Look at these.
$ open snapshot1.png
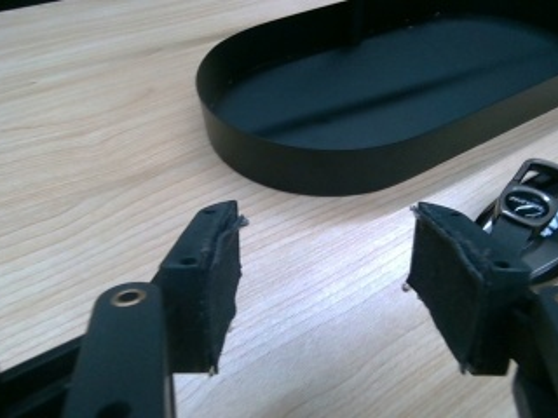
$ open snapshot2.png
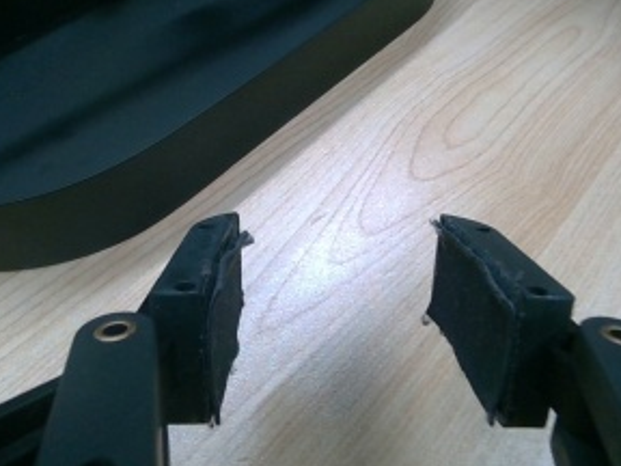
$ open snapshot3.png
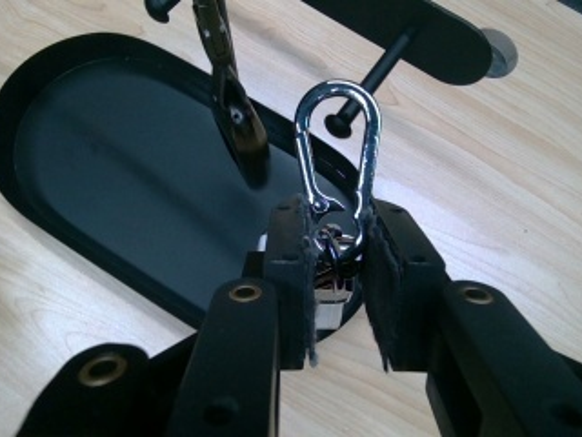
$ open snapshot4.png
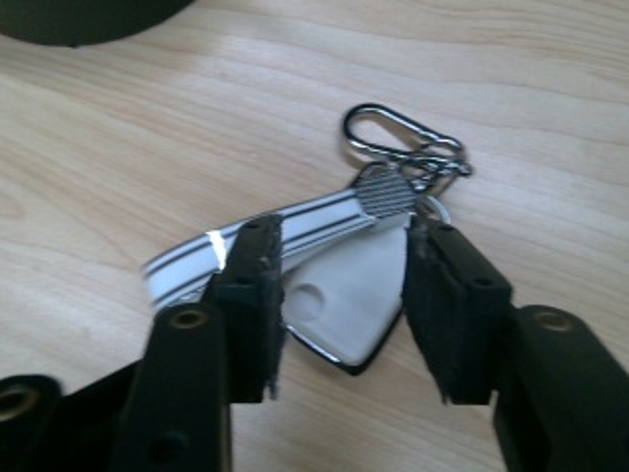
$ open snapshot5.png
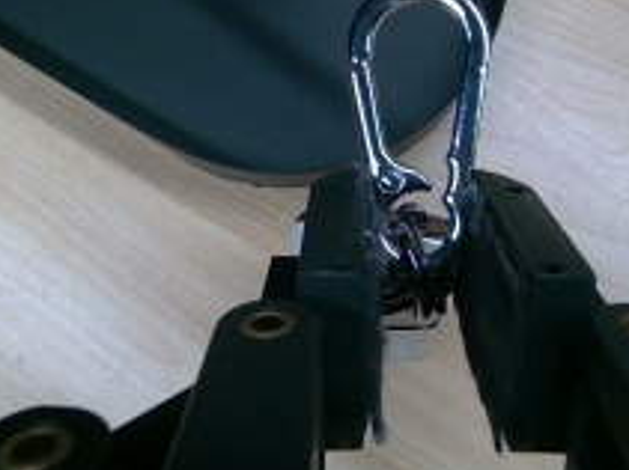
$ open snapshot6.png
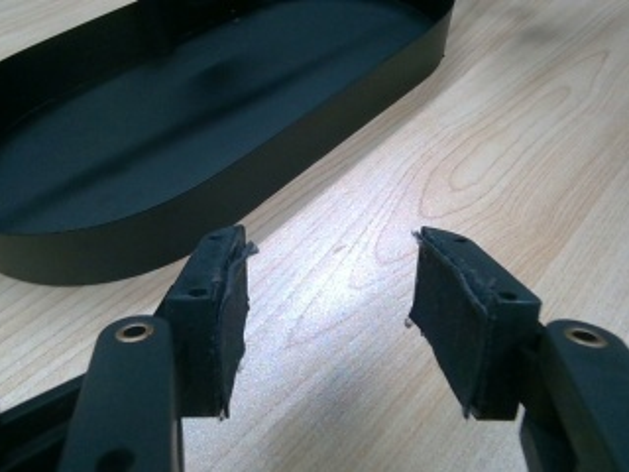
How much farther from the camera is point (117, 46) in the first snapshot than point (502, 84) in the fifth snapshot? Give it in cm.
8.5
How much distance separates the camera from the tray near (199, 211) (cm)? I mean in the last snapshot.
15.5
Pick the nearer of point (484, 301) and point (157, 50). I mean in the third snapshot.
point (484, 301)
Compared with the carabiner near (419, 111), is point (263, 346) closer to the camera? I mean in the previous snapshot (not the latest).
yes
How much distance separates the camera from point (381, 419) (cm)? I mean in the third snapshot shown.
27.0
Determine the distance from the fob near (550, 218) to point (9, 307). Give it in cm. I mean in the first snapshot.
22.9
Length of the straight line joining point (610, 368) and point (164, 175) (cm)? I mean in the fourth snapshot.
14.6
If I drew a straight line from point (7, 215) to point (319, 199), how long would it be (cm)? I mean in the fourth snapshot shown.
11.9
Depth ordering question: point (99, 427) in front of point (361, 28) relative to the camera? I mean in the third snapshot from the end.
yes
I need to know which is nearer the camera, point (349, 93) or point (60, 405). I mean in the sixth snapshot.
point (60, 405)
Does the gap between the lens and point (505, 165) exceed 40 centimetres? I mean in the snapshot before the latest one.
no
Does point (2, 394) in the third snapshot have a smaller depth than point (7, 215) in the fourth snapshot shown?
no
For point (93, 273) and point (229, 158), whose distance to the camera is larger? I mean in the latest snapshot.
point (229, 158)
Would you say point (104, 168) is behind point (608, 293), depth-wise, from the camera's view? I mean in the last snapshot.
yes
